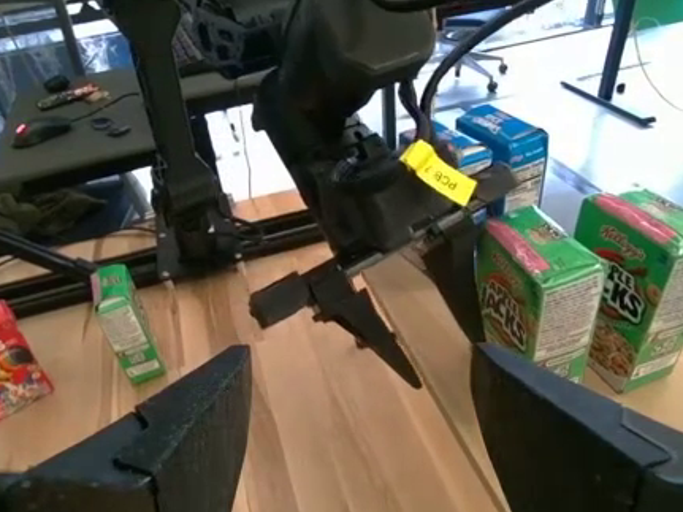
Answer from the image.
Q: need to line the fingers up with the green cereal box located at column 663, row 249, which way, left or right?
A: Confirmed: right.
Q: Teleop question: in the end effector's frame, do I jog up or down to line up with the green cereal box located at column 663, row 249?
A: The gripper should go down.
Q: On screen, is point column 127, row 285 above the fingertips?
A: Yes.
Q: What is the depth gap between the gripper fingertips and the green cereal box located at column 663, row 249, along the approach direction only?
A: 0.177 meters or so.
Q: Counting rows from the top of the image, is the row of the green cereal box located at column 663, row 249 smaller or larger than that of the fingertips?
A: The row number is smaller for the green cereal box located at column 663, row 249.
